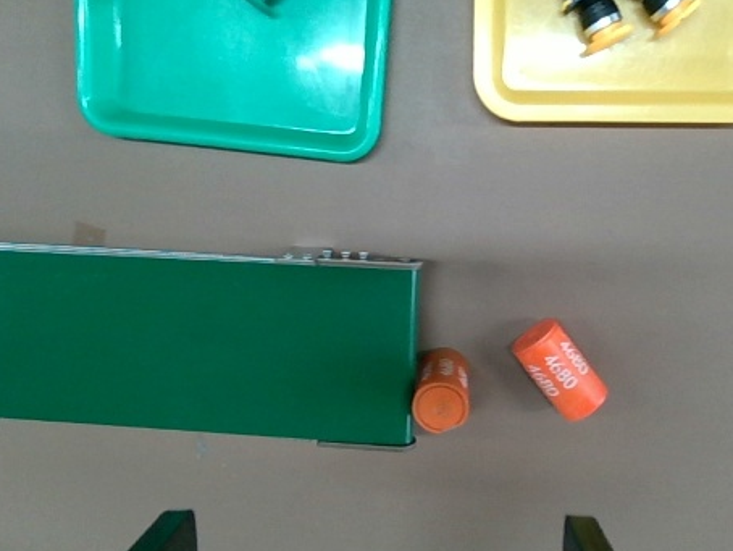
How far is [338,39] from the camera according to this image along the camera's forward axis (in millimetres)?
526

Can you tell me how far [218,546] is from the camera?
64.6cm

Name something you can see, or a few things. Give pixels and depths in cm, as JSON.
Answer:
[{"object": "cylinders", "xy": [559, 369], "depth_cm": 50.6}]

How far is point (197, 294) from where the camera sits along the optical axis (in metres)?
0.516

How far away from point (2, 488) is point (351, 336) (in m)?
0.435

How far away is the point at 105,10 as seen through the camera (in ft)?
1.788

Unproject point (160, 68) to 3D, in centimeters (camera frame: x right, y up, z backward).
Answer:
(-17.3, 17.5, -55.5)

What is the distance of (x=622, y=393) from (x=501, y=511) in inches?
6.50

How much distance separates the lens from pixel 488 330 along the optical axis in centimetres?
55.6

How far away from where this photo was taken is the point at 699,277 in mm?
515

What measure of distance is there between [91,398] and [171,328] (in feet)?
0.329

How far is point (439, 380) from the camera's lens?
489 mm

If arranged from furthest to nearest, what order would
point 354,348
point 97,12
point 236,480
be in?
point 236,480 > point 97,12 > point 354,348

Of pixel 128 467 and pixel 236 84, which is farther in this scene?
pixel 128 467

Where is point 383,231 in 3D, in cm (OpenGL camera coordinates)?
(1.6, 3.8, -55.3)

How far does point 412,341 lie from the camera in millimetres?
502

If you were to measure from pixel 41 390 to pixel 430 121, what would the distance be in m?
0.402

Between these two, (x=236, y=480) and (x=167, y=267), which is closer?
(x=167, y=267)
